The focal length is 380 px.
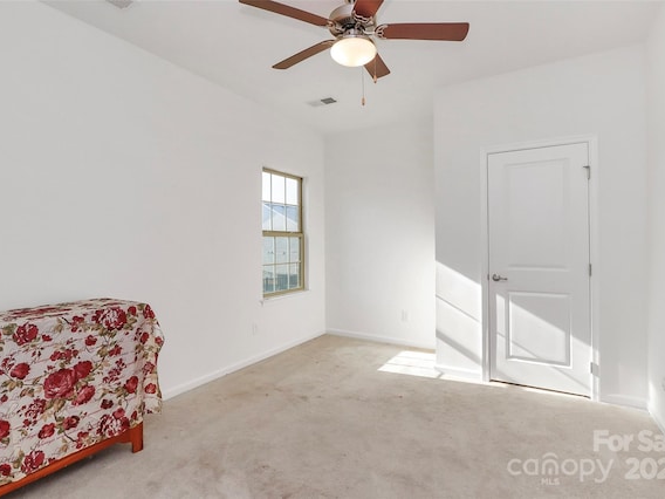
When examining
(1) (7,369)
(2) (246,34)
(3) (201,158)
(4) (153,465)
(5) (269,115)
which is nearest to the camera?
(1) (7,369)

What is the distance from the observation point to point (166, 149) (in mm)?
3181

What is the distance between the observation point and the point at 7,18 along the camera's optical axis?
2.28 meters

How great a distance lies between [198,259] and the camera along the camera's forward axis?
11.3ft

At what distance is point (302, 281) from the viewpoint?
199 inches

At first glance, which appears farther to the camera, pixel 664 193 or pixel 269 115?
pixel 269 115

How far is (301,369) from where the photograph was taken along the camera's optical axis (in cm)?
382

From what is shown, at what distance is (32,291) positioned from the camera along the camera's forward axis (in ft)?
7.76

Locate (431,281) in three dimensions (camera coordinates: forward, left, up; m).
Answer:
(4.58, -1.21, -0.39)

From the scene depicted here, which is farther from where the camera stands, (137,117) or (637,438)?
(137,117)

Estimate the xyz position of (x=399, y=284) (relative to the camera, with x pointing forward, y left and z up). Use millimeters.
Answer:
(4797, -858, -439)

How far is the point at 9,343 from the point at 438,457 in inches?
90.7

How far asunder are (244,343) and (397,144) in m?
3.00

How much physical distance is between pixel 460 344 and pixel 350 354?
4.27ft

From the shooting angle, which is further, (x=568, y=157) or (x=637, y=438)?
(x=568, y=157)

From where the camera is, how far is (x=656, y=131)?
2.59 m

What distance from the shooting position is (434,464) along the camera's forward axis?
2.14 meters

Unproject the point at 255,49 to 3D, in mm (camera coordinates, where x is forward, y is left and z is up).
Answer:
(2963, 595, 1554)

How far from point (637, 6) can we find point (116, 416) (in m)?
4.09

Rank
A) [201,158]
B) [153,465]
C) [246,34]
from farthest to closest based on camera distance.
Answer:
[201,158]
[246,34]
[153,465]

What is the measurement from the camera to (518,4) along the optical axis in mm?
2376

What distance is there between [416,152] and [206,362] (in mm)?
3331

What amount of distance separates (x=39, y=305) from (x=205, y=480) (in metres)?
1.50
